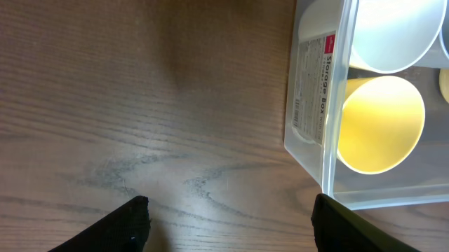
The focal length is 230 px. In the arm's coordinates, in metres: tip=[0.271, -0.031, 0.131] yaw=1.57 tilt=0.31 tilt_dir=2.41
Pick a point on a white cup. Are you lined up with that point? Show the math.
White cup: at (436, 59)
Going straight down, the gripper lands at: (196, 127)
Gap right in the picture: about 0.281 m
Gap up in the picture: about 0.072 m
Picture right, in the arm's axes = (cos(yaw), sin(yaw)) = (cos(1.57), sin(1.57)) = (0.001, 1.000)
Picture up, in the arm's axes = (-sin(yaw), cos(yaw)) = (-1.000, 0.001)
Move = gap right * picture right + gap up * picture up = 0.281 * (0.001, 1.000) + 0.072 * (-1.000, 0.001) = (-0.072, 0.281) m
Goal = tip + move = (0.271, -0.031) + (-0.072, 0.281) = (0.199, 0.250) m
Length of the move = sqrt((-0.072)^2 + 0.281^2) = 0.290 m
Lined up (within 0.02 m)? 0.290 >= 0.02, so no
